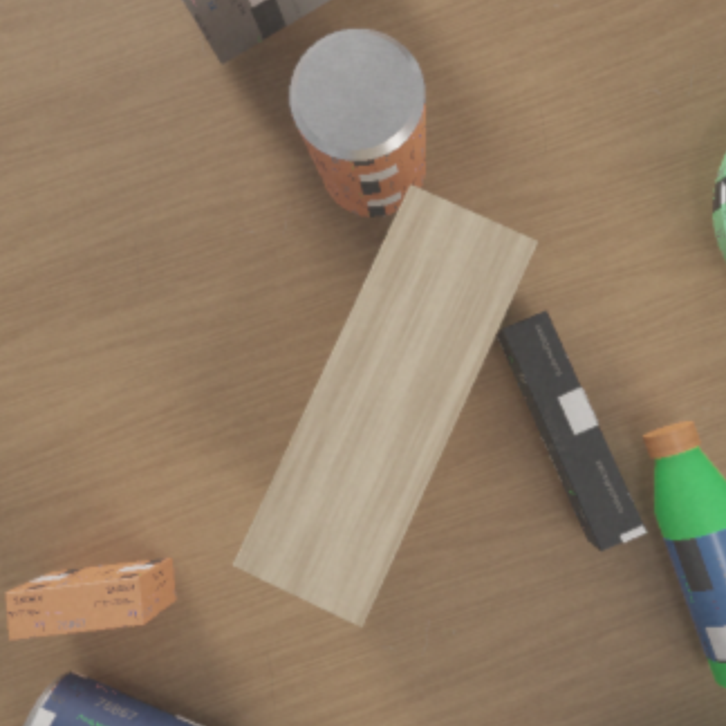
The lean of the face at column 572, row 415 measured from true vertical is 90 deg.
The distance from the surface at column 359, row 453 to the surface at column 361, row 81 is 7.1 inches.
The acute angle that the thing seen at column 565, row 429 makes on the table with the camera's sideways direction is 67 deg.
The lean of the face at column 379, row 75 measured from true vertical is 90 deg.
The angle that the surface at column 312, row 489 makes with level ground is 0 deg.
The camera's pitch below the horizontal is 84 deg.
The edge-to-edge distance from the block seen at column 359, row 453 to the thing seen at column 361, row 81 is 1.2 inches.
